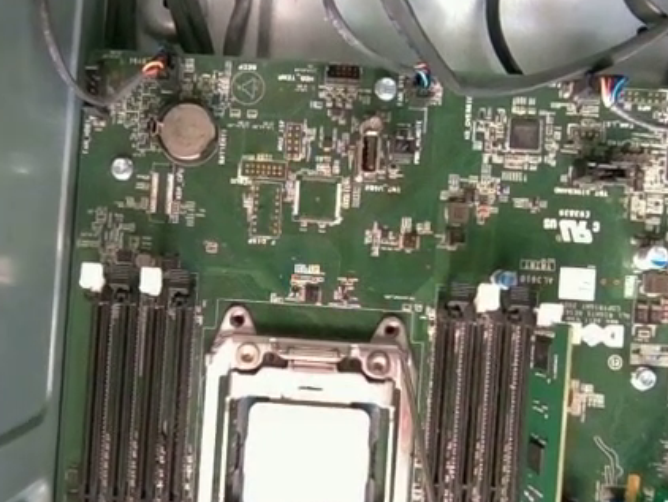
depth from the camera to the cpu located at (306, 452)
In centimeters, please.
21.7 centimeters, roughly.
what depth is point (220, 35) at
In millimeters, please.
250 millimeters from the camera.
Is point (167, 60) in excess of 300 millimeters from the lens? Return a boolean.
false
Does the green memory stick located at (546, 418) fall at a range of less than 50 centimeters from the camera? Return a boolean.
true
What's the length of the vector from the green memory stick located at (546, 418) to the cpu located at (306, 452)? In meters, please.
I get 0.081 meters.
